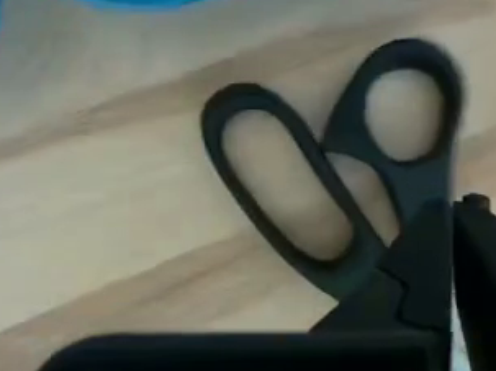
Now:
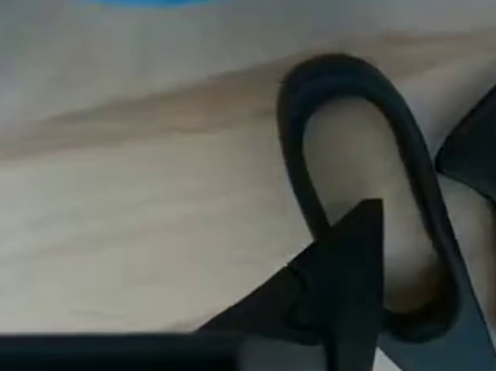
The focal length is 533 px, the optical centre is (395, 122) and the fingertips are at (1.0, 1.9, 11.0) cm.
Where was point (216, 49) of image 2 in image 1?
[188, 48]
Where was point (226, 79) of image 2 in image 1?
[191, 76]
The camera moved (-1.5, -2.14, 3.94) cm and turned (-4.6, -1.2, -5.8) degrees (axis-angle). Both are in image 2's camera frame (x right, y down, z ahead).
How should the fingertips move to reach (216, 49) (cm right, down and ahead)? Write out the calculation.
In image 1: (188, 48)
Lens distortion: small
With the camera's turn undone = (188, 48) rotated by (4.6, 1.2, 5.8) degrees = (208, -16)
Parallax in y = -16 - 49 = -65 px
Pixels from centre = -16 - 122 = -138 px
Depth = (focal length * move down - pixels from centre * move ahead) / parallax = (533 * (-2.14) - (-138) * 3.94) / (-65) = (-1140.62 - (-543.72)) / (-65) = -596.9 / (-65) = 9.2 cm
Right of the camera = (x - centre x) * depth / focal length = (216 - 395) * 9.2 / 533 = -3.1 cm
Down from the camera = (y - centre y) * depth / focal length = (49 - 122) * 9.2 / 533 = -1.3 cm
Offset = (right, down, depth) - fingertips = (-3.1, -1.3, 9.2) - (1.0, 1.9, 11.0) = (-4.1, -3.2, -1.8) cm
If I closed now, would that point be between the fingertips? no
